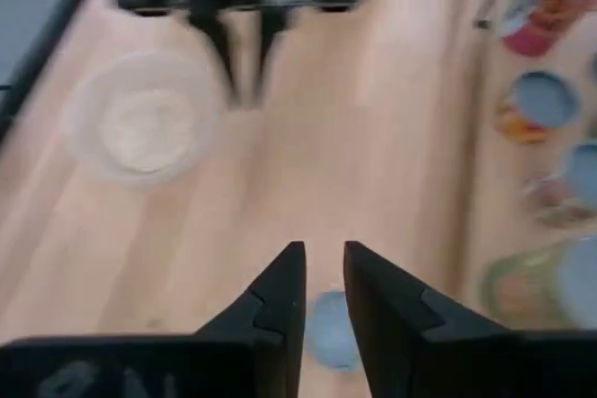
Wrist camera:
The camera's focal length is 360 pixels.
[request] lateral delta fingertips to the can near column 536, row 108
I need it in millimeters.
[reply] About 217 mm right, I think.
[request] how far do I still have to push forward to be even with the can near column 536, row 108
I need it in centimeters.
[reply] Close to 24.9 cm.
